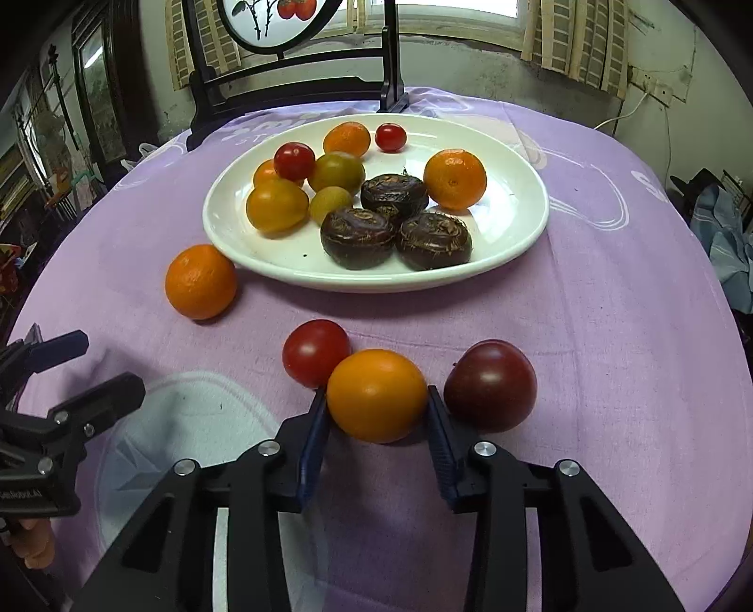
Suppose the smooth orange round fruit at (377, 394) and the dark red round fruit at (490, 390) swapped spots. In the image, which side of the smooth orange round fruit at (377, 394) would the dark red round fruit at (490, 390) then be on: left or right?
Left.
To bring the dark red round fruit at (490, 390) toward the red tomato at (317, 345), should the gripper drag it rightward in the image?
No.
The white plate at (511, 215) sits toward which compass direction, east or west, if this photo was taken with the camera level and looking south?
West.
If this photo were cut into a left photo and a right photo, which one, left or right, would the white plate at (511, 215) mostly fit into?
Right.
